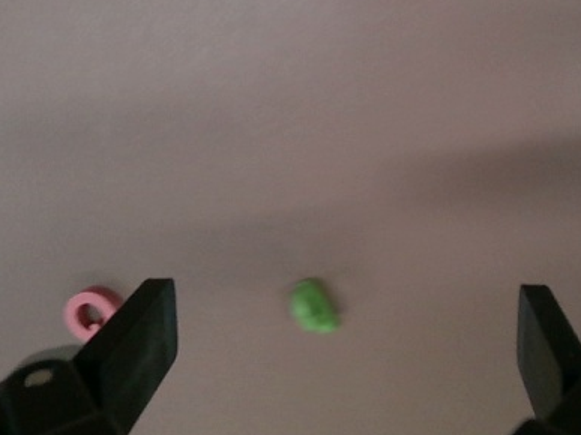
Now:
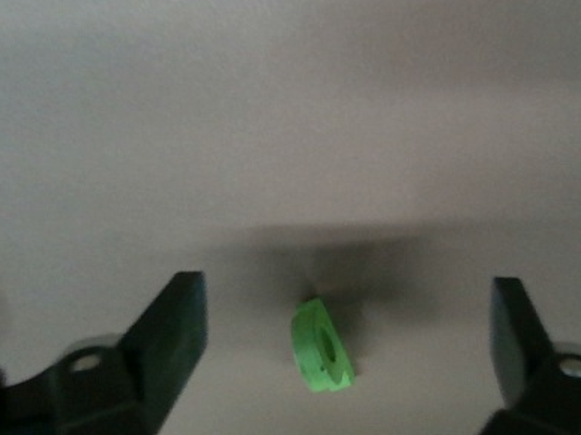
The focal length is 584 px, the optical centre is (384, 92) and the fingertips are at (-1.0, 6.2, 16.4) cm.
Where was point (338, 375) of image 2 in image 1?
[323, 322]
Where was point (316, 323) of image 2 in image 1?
[305, 292]
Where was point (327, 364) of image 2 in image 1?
[314, 315]
